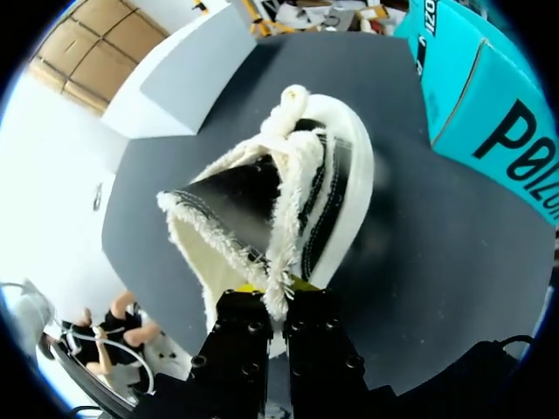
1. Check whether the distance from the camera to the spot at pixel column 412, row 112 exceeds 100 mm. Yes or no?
Yes
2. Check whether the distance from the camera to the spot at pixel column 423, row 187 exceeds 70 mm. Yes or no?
Yes
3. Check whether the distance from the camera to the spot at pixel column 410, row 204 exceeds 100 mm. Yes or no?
Yes
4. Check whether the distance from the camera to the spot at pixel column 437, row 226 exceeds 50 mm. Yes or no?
Yes
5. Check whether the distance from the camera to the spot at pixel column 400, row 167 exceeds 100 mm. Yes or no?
Yes
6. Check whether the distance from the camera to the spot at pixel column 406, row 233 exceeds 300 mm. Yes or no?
No
